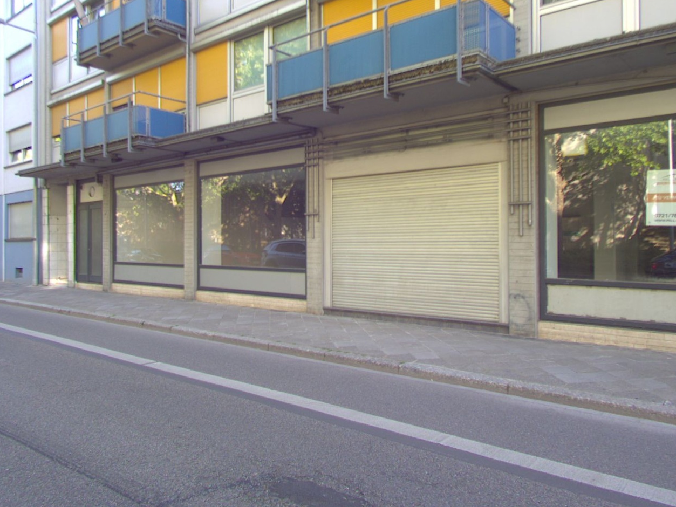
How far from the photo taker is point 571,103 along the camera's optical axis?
7802 mm

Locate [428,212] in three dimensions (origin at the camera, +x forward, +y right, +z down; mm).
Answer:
(9185, 1503, -682)

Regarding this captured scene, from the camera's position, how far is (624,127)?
7.68 m

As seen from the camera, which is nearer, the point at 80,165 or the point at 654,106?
the point at 654,106

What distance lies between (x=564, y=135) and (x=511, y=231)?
1.56m

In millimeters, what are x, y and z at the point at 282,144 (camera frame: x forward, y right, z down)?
(11010, -1144, -2203)

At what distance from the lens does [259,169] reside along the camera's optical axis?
11.5m

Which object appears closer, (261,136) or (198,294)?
(261,136)

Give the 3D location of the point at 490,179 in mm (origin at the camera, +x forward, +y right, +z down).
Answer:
(8509, 2352, -1111)

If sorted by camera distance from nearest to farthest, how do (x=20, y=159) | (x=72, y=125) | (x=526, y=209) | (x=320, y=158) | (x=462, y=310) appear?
(x=526, y=209) < (x=462, y=310) < (x=320, y=158) < (x=72, y=125) < (x=20, y=159)

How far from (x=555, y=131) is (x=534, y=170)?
598 millimetres

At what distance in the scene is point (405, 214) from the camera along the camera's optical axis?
946cm

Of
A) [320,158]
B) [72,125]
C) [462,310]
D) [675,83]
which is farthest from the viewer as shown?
[72,125]

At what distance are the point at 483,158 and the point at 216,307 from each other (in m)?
6.51

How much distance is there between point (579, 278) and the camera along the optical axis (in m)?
7.76

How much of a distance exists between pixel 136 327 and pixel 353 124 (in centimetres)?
564

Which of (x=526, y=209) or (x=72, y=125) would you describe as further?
(x=72, y=125)

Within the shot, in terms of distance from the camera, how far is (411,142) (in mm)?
9128

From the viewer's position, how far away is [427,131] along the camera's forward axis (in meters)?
8.97

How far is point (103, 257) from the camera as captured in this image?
15.4m

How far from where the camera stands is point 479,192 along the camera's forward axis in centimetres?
865

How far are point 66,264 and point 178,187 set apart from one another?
6.47m

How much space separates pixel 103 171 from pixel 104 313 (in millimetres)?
5513
